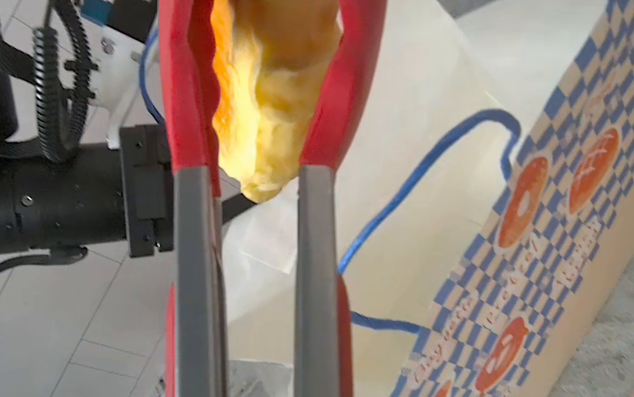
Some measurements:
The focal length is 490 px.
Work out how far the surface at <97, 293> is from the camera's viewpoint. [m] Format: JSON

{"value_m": 0.705}

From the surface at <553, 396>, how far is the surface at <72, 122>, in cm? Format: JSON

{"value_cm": 42.8}

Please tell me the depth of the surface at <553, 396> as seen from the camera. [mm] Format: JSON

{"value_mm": 445}

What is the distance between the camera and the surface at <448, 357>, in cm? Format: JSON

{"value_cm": 28.5}

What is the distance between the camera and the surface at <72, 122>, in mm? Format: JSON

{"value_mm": 254}

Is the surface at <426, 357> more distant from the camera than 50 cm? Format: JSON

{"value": false}

